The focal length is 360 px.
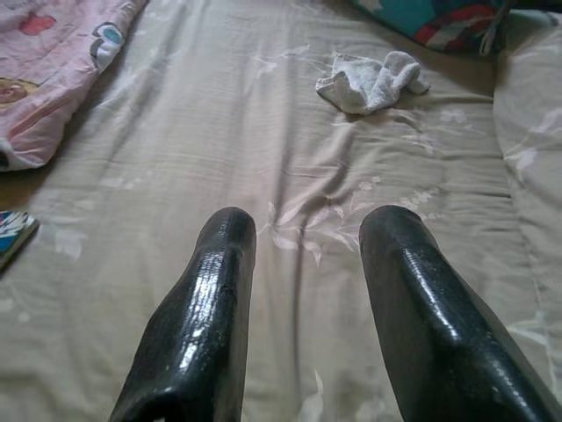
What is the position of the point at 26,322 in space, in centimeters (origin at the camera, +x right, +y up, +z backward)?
(-24.1, -10.7, -33.5)

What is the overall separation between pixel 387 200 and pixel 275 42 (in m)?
0.413

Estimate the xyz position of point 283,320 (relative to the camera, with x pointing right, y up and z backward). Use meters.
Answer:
(0.002, -0.109, -0.350)

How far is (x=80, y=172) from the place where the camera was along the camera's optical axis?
1.492 ft

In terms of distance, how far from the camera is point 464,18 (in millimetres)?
624

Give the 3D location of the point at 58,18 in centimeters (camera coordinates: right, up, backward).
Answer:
(-41.5, 35.8, -66.0)

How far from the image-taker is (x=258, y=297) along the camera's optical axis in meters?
0.364

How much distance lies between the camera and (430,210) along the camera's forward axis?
0.462 meters

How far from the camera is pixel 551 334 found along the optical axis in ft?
1.116

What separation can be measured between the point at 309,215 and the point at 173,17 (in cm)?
55.8

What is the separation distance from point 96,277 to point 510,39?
0.785 meters

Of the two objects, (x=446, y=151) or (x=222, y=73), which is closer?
(x=446, y=151)

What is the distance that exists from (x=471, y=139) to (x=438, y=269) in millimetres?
571

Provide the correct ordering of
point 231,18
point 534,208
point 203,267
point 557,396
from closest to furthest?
point 203,267 → point 557,396 → point 534,208 → point 231,18

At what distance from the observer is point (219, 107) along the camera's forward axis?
56.1 centimetres

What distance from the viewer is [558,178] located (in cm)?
39.8

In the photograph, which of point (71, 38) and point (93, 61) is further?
point (71, 38)

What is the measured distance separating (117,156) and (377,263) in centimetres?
46.8

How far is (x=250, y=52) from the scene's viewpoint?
667mm

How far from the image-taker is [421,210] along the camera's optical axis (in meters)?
0.461

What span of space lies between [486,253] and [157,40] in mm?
649

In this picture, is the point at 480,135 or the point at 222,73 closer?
the point at 480,135

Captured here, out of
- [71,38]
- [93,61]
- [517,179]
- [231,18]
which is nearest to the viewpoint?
[517,179]
